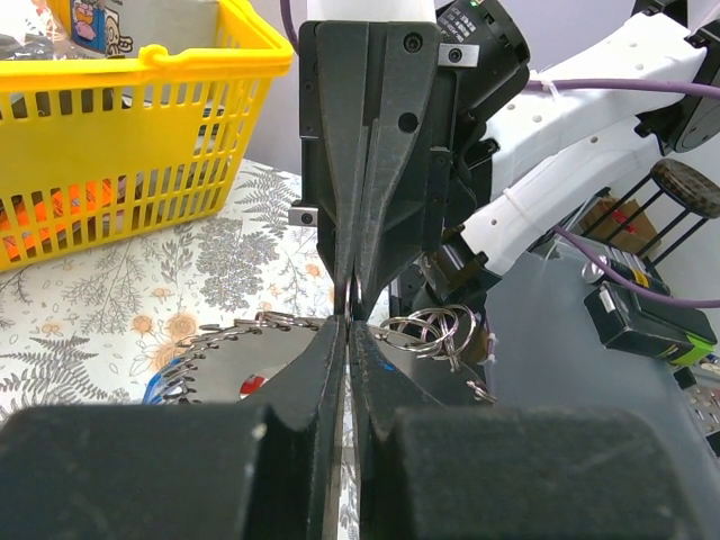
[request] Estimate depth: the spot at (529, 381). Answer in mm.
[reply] Approx. 594mm
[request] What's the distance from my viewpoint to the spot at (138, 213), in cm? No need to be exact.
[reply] Approx. 49cm
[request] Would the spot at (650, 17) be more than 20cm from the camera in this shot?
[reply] Yes
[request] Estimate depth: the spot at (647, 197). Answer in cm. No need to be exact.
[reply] Approx. 242cm
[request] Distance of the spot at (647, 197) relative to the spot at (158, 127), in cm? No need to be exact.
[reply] Approx. 273cm
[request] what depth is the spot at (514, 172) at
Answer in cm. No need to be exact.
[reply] Approx. 36cm
